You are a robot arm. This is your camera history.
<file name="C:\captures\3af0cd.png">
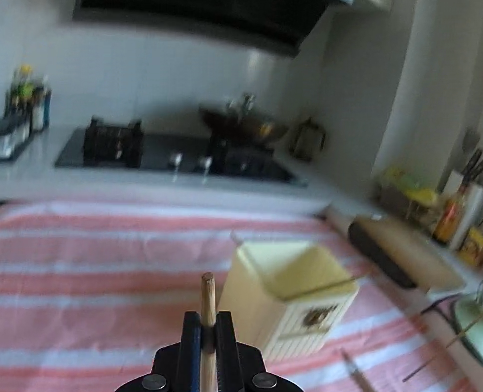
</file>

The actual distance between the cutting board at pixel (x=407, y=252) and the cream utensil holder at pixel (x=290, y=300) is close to 0.506 meters.
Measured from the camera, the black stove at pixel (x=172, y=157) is 0.846 meters away.
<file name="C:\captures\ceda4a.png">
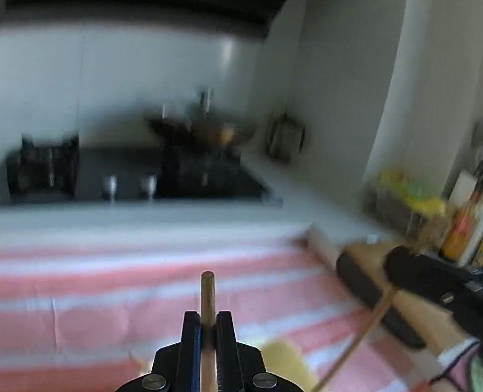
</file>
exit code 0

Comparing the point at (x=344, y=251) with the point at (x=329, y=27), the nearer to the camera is the point at (x=344, y=251).
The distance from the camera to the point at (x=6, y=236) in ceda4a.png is 0.426 meters.
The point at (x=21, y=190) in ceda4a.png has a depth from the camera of 0.576 meters.
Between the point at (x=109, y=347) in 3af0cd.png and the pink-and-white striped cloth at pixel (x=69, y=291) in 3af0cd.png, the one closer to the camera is the point at (x=109, y=347) in 3af0cd.png.
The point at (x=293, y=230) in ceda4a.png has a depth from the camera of 0.704 meters.
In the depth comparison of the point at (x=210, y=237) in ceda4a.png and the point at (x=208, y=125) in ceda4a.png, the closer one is the point at (x=210, y=237) in ceda4a.png.
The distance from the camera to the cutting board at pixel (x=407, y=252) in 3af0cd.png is 0.693 meters.
